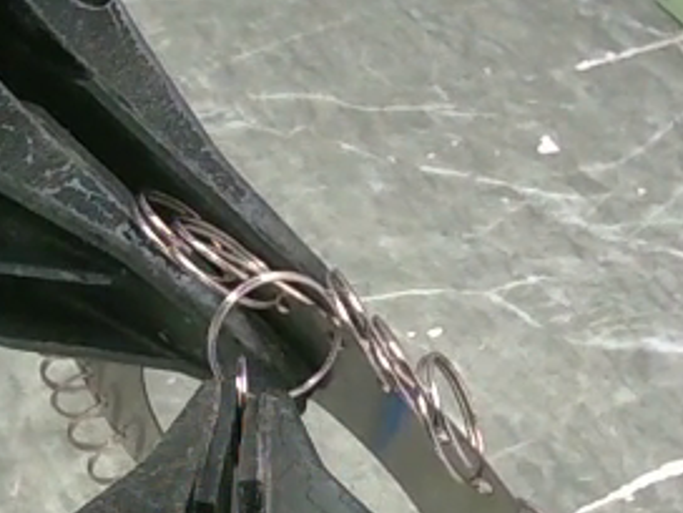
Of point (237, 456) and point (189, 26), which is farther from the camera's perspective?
point (189, 26)

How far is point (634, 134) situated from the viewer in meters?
0.536

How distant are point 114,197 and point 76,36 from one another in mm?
29

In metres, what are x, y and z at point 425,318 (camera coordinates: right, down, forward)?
(0.038, 0.029, 0.459)

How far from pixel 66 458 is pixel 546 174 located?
0.909ft

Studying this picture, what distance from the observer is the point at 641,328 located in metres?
0.459

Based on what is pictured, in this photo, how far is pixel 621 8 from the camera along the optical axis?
602 mm

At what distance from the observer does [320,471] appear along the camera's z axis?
105 mm

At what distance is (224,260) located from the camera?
0.562 feet

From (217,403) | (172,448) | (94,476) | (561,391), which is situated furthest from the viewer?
(561,391)

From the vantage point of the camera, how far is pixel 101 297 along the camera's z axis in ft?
0.611

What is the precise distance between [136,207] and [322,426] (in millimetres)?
268

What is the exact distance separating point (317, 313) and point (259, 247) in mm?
17

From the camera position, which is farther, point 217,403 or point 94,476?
point 94,476

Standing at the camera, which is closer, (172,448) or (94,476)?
(172,448)

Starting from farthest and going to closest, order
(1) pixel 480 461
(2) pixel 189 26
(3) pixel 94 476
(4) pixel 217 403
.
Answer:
(2) pixel 189 26 → (3) pixel 94 476 → (1) pixel 480 461 → (4) pixel 217 403

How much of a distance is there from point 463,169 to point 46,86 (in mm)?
361

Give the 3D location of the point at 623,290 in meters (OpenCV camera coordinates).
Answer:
(0.132, 0.016, 0.472)

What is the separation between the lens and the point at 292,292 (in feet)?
0.555

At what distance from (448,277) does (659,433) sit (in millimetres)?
117

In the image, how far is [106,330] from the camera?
0.193m

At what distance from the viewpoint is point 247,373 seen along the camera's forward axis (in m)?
0.171

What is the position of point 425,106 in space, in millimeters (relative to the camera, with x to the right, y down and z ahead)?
(45, -81, 545)
